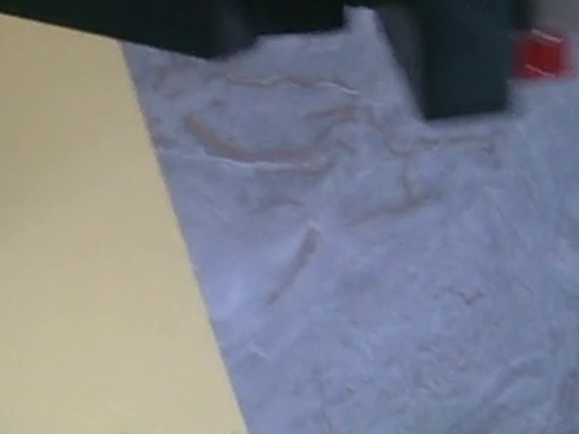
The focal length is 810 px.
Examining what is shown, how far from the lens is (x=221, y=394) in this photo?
0.183 meters

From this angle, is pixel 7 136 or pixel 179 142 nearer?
pixel 7 136

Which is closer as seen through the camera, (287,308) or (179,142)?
(179,142)

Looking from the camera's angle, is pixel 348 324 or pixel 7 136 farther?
pixel 348 324

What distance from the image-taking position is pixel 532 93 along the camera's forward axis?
0.295 metres

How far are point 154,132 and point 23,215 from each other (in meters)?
0.035

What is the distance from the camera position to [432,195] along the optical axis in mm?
247

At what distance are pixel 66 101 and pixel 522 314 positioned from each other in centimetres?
20.1

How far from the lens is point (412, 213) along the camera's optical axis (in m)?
0.239

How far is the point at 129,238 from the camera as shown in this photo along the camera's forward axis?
16.0 cm

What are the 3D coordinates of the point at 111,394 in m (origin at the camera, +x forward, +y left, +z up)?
(0.158, 0.036, -0.035)

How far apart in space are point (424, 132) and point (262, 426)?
0.328 ft

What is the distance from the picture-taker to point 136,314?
0.531ft

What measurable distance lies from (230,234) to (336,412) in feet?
0.209

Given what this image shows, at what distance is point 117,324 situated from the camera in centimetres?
15.9

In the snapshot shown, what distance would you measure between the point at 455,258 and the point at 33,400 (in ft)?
0.497

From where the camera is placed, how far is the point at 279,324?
0.646 ft

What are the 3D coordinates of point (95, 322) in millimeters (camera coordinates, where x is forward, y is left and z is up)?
(154, 38, -21)

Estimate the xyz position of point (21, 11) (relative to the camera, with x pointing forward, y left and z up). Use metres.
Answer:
(0.090, 0.031, 0.024)

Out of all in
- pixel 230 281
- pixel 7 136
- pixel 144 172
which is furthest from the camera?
pixel 230 281

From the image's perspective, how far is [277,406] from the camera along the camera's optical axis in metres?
0.198

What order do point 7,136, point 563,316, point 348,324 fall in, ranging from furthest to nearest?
1. point 563,316
2. point 348,324
3. point 7,136

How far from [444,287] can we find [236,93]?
0.106 metres
